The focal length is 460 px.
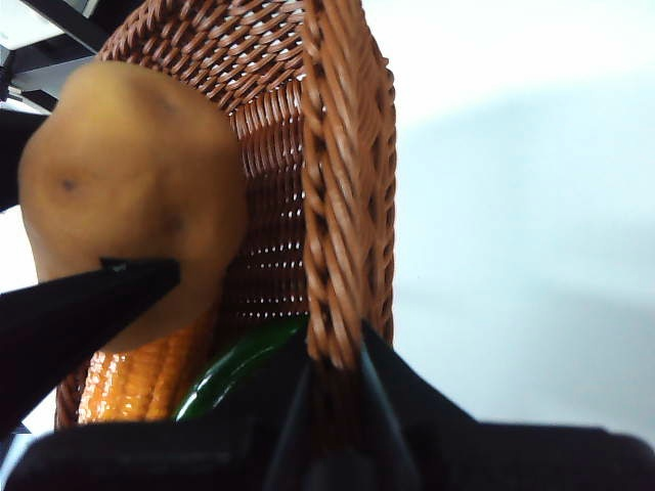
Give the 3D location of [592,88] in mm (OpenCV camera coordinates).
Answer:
(178, -109, 323)

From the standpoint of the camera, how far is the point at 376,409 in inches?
3.82

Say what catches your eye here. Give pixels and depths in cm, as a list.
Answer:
- dark green cucumber (236, 362): 18.4 cm
- orange ribbed corn (138, 373): 18.8 cm

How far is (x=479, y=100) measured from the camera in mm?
368

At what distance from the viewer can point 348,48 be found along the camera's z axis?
0.381 ft

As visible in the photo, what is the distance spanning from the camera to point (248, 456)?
0.06 meters

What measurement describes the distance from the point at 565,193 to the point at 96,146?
0.28 metres

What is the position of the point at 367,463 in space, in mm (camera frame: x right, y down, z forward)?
(5, 37, 78)

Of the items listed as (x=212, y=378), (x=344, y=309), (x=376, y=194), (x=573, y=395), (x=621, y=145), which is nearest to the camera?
(x=344, y=309)

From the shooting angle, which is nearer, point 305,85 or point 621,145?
point 305,85

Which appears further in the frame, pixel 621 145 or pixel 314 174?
pixel 621 145

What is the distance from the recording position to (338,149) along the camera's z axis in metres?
0.11

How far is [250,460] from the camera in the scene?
61 millimetres

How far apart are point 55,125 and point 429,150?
0.29 metres

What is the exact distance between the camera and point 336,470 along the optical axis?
75 millimetres

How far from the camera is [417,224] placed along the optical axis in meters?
0.36

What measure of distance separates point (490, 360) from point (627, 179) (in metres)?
0.14

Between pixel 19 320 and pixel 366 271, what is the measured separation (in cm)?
8.8
